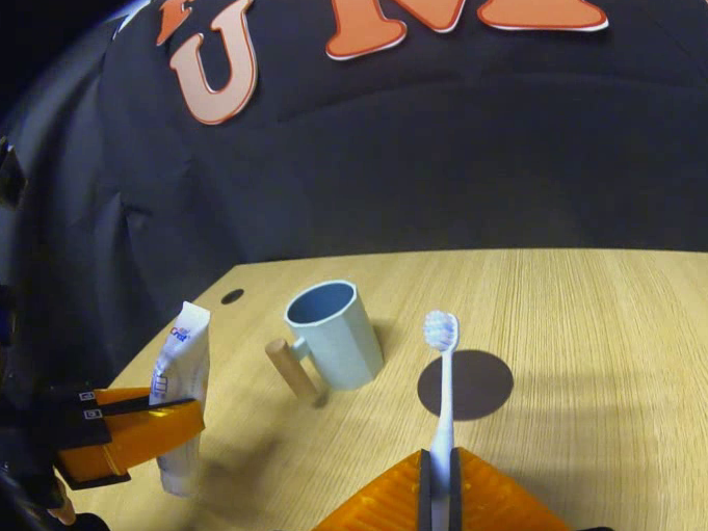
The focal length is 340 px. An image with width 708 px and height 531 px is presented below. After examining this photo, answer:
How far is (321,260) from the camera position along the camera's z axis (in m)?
0.684

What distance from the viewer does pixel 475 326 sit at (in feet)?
1.141

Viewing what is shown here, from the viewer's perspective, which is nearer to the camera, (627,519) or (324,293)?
(627,519)

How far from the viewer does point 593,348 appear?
10.02 inches

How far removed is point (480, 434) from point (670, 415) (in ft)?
0.549

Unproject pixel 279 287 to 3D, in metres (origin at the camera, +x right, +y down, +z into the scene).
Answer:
(-0.142, 0.041, 0.638)

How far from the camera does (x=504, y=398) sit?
0.249m

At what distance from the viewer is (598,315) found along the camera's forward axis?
293 millimetres

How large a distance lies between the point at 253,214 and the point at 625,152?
0.673 meters

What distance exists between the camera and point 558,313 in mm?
319

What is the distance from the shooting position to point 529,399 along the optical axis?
0.775 feet

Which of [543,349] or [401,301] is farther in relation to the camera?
[401,301]

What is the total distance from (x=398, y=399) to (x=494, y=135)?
14.98 inches

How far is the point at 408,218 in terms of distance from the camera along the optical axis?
557 millimetres

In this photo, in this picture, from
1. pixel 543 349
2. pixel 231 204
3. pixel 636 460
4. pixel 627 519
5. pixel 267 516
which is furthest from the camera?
pixel 231 204

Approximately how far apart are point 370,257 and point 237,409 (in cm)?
37.3

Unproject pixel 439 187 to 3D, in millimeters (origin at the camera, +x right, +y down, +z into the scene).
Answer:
(120, -136, 492)
